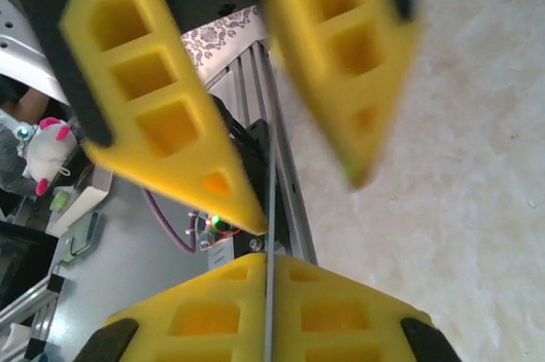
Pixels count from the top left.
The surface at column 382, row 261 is 0.0 in above the table.
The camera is 11.7 in above the table.
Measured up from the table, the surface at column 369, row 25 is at 9.7 in.
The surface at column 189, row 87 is 10.5 in above the table.
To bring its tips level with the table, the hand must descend 9.0 in.
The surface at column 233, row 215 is 9.7 in above the table.
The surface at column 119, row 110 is 10.8 in above the table.
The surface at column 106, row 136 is 10.8 in above the table.
